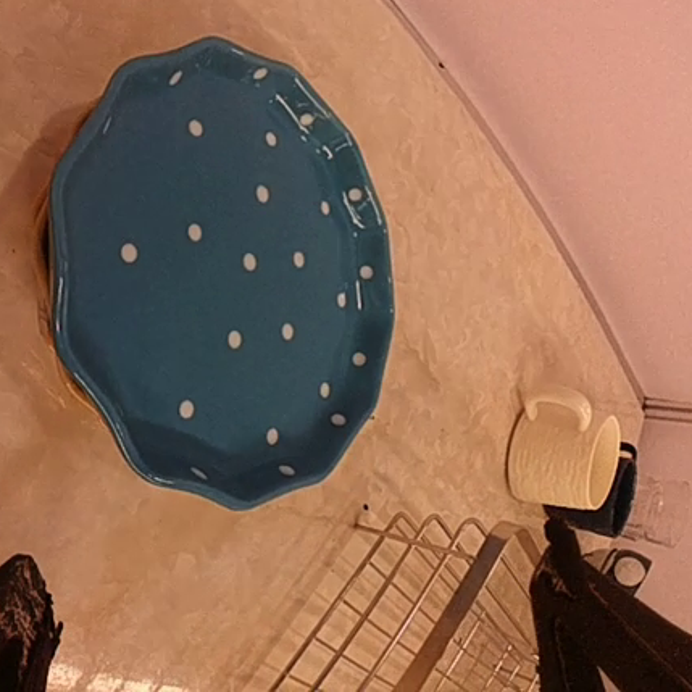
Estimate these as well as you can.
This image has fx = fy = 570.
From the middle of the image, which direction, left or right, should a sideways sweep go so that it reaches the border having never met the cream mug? Left.
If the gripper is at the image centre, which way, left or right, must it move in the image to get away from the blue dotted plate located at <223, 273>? Right.
